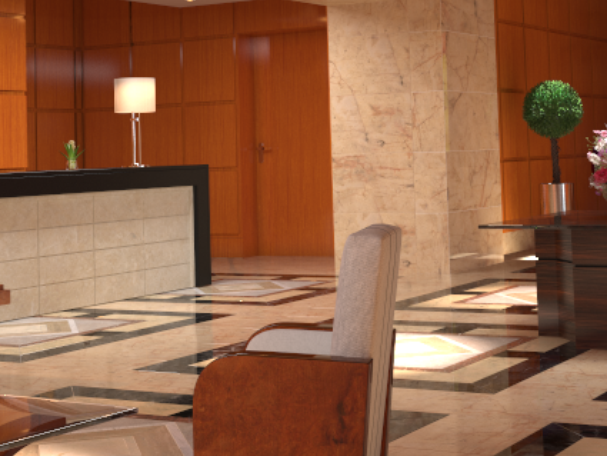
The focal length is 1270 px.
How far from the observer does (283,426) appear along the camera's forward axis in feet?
13.4

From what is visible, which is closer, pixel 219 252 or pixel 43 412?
pixel 43 412

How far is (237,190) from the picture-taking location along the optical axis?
603 inches

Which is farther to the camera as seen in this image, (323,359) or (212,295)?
(212,295)

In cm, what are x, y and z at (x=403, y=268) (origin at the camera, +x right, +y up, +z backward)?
(99, -39, -1267)

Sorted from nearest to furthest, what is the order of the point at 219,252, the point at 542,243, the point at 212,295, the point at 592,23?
the point at 542,243, the point at 212,295, the point at 219,252, the point at 592,23

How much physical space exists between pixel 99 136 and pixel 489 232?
5678 millimetres

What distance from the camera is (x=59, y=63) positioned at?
1620 cm

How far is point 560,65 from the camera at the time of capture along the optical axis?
628 inches

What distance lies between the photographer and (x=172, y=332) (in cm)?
915

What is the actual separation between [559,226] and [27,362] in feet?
11.0

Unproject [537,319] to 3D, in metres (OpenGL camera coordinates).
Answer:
(1.65, -0.64, -8.99)

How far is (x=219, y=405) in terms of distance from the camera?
4115mm

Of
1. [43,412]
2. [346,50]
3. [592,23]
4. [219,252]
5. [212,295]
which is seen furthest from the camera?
[592,23]

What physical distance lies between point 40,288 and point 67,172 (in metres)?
0.95

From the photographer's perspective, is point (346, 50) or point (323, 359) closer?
point (323, 359)

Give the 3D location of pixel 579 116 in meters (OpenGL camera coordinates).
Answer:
(3.09, 1.24, -14.02)

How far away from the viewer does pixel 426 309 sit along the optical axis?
32.2 feet

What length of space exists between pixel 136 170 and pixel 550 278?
14.7 ft

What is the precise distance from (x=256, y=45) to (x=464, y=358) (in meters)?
8.63

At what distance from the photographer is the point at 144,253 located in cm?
1157

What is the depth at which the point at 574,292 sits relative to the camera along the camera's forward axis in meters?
7.64

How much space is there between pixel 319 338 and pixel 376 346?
1.73 feet
